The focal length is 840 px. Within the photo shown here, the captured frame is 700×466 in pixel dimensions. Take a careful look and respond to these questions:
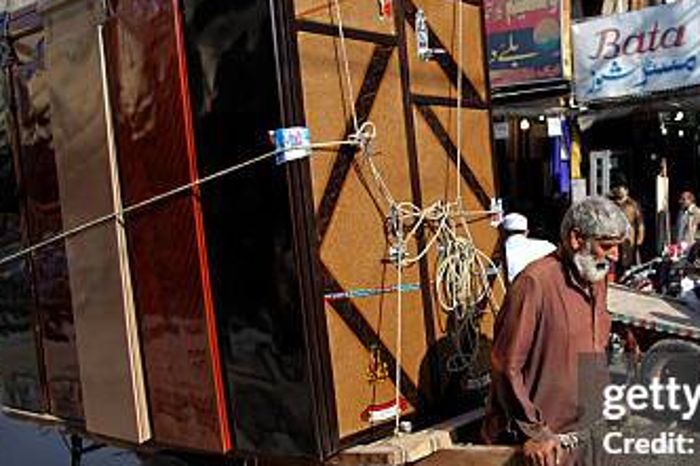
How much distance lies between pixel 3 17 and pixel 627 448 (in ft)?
12.6

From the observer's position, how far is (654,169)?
1289 centimetres

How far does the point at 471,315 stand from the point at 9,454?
16.5 ft

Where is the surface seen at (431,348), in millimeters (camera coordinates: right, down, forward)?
(371, 527, 3802)

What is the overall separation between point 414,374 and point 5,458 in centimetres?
487

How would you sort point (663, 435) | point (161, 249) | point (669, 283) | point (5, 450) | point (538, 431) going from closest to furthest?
point (538, 431) → point (161, 249) → point (663, 435) → point (5, 450) → point (669, 283)

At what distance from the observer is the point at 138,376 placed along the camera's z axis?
13.2 feet

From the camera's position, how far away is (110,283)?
4085 millimetres

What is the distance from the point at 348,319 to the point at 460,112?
4.31ft

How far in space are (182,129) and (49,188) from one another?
3.98 ft

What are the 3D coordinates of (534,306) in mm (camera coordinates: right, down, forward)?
(713, 285, 3193)

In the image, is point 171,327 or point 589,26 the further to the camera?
point 589,26

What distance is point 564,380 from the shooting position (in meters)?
3.22

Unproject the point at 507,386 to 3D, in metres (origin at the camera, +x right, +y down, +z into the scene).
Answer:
(0.61, 0.59, 3.19)

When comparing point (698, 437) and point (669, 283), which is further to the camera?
point (669, 283)

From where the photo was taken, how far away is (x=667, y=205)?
12122mm

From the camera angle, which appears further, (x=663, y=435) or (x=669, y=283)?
(x=669, y=283)

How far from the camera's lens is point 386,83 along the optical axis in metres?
3.71

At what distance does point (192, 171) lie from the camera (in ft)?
11.9

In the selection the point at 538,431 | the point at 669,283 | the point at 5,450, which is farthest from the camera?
the point at 669,283

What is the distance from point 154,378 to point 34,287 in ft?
3.75

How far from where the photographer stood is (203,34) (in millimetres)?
3476

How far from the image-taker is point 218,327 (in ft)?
11.9
